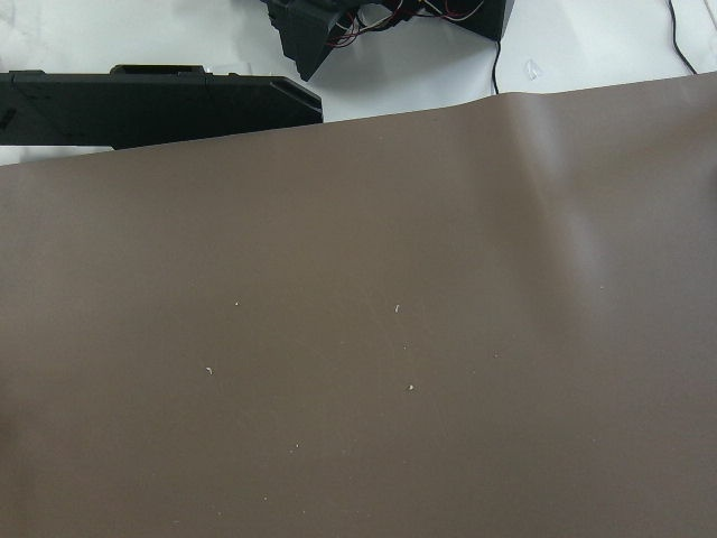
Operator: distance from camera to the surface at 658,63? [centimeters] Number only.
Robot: 68.6
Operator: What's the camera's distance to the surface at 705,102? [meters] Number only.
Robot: 0.545
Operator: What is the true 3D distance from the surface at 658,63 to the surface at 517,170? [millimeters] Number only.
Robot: 338
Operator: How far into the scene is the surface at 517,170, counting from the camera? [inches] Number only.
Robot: 20.5
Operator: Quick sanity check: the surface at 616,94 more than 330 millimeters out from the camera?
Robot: Yes.
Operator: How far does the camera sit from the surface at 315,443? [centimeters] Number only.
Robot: 44.3
